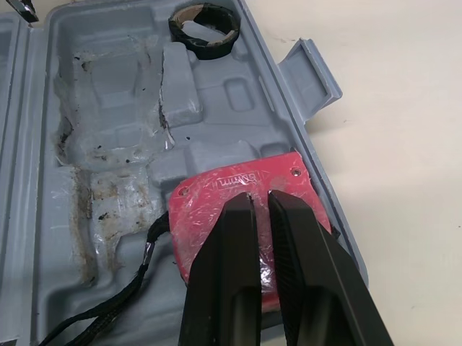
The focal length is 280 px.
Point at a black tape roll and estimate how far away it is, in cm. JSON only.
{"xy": [207, 14], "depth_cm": 18.8}
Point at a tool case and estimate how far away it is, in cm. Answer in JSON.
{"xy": [92, 165], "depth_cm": 13.5}
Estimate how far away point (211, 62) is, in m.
0.170
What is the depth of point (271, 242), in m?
0.094
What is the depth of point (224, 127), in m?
0.147
